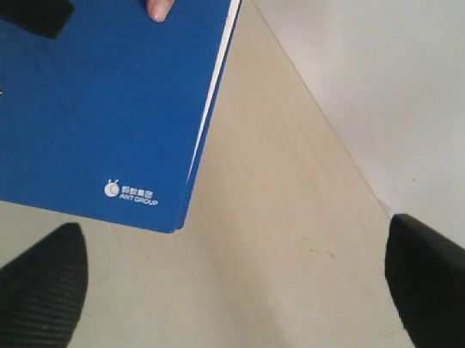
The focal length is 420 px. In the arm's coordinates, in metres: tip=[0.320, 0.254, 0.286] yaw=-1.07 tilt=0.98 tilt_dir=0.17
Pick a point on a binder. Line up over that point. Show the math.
Binder: at (88, 119)
Going straight down, the gripper lands at: (71, 344)
Error right in the picture ≈ -0.040 m, after correcting for the viewing angle (in raw pixels, the point is right of the landing spot)
Error up in the picture ≈ 0.077 m
Picture right, in the arm's axes = (cos(yaw), sin(yaw)) = (cos(-1.07), sin(-1.07)) = (0.480, -0.877)
Picture up, in the arm's axes = (-sin(yaw), cos(yaw)) = (0.877, 0.480)
Move = error right × picture right + error up × picture up = -0.040 × (0.480, -0.877) + 0.077 × (0.877, 0.480) = (0.048, 0.072) m
New position = tip + move = (0.320, 0.254) + (0.048, 0.072) = (0.368, 0.326) m
Length of the move = √(0.048² + 0.072²) = 0.087 m
Already lined up (within 0.02 m)? 0.087 ≥ 0.02, so no
